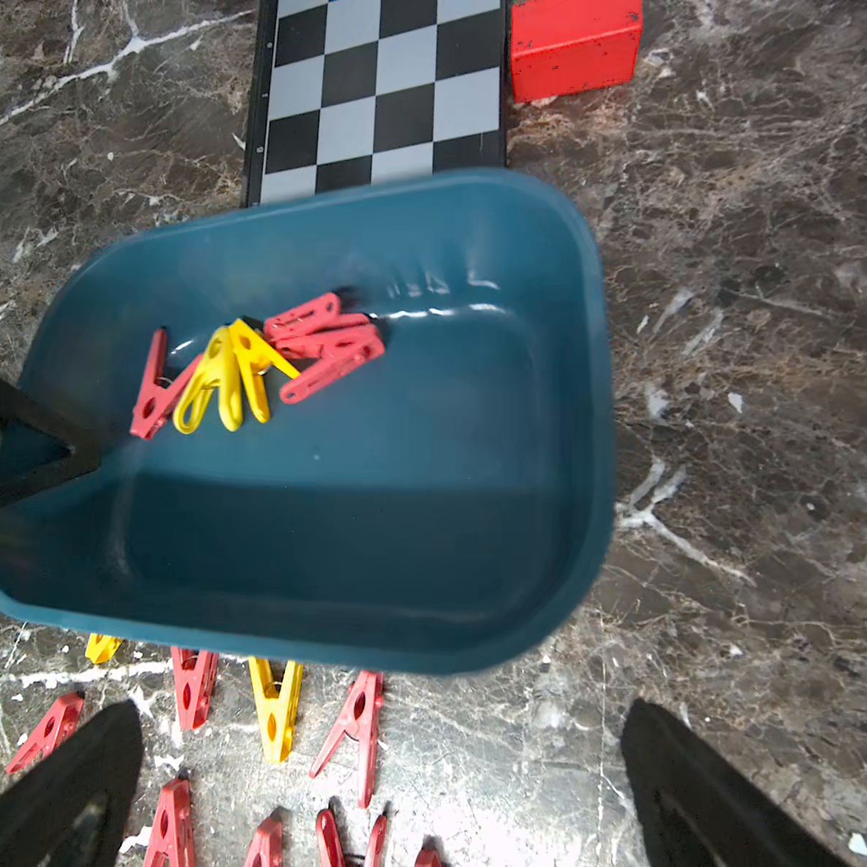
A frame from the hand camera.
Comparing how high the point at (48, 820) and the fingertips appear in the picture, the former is lower.
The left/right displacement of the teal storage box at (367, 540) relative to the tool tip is 0.7 cm to the left.
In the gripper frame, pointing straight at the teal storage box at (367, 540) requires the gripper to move down.
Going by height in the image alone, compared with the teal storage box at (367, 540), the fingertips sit lower.
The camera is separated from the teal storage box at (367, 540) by 23.6 cm.
